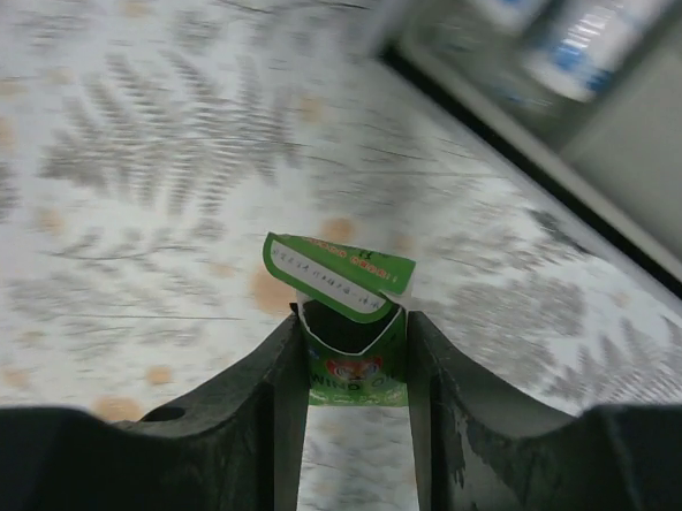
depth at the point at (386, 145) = 0.311 metres.
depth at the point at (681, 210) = 0.244 metres.
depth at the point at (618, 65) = 0.190 metres.
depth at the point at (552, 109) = 0.207 metres.
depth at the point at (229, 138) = 0.306 metres.
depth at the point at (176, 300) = 0.350 metres.
